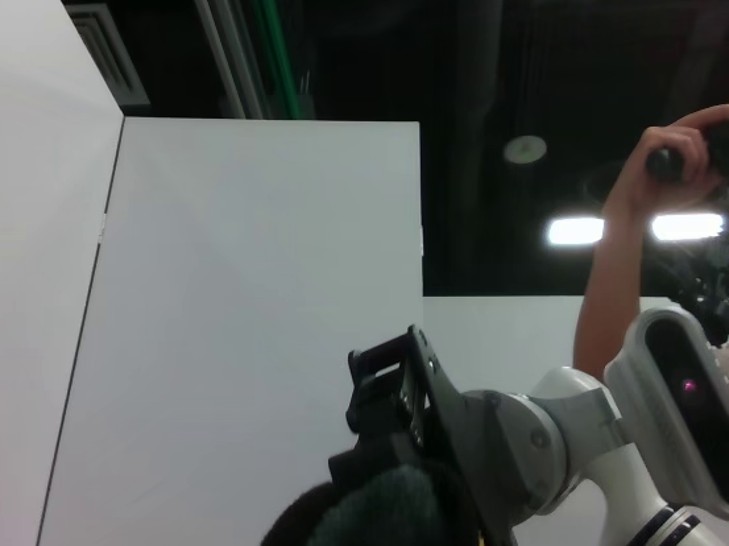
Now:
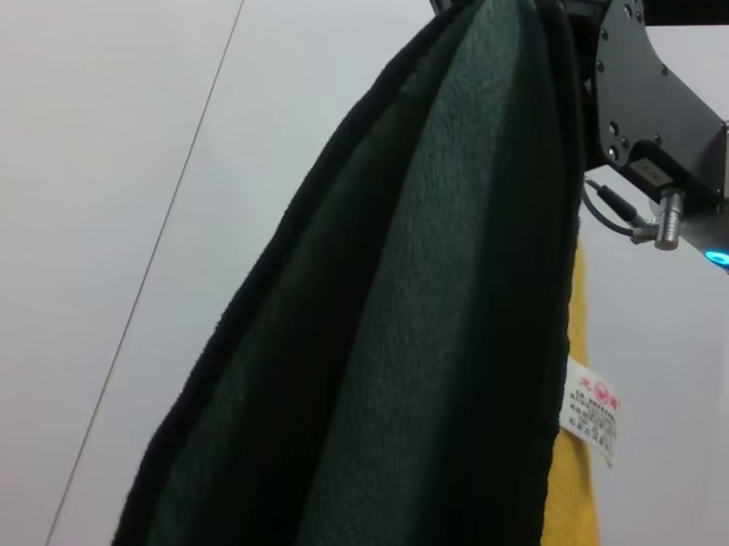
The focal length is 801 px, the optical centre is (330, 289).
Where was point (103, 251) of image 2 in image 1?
out of view
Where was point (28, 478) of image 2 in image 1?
out of view
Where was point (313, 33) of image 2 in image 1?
out of view
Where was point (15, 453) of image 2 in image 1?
out of view
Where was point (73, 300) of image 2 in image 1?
out of view
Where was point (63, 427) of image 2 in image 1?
out of view
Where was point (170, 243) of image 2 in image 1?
out of view
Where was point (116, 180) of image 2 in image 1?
out of view
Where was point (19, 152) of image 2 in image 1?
out of view
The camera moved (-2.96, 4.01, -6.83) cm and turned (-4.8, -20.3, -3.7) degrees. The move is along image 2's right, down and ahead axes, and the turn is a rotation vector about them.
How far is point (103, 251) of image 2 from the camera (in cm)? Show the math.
In image 1: out of view, so can't triangulate
Depth: about 56.9 cm
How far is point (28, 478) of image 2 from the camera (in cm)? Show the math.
In image 1: out of view, so can't triangulate
Depth: about 52.8 cm
